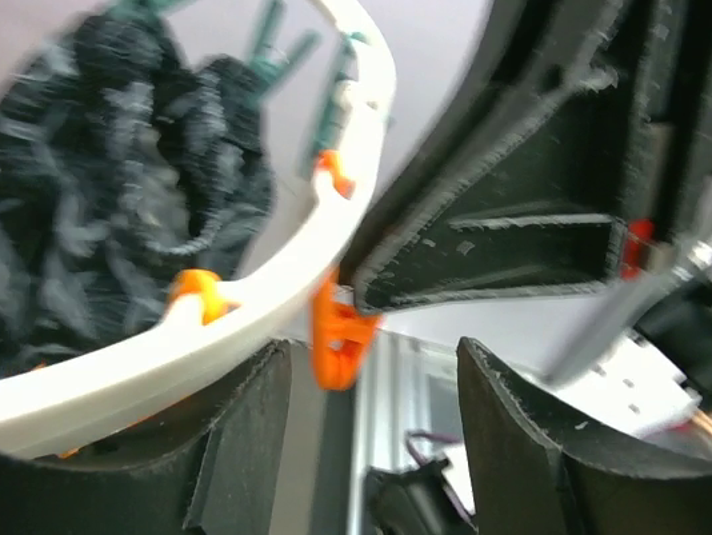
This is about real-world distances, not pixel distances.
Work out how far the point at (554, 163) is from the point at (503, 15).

5 cm

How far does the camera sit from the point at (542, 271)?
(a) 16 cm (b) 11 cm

(a) 16 cm

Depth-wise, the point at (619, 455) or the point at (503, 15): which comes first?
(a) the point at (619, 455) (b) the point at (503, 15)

(a) the point at (619, 455)

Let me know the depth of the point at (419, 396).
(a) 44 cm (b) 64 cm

(b) 64 cm

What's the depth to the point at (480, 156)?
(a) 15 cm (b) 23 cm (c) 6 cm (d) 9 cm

(a) 15 cm

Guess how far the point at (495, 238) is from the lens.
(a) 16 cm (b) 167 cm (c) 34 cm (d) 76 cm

(a) 16 cm

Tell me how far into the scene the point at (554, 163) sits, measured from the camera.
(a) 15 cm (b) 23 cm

(a) 15 cm

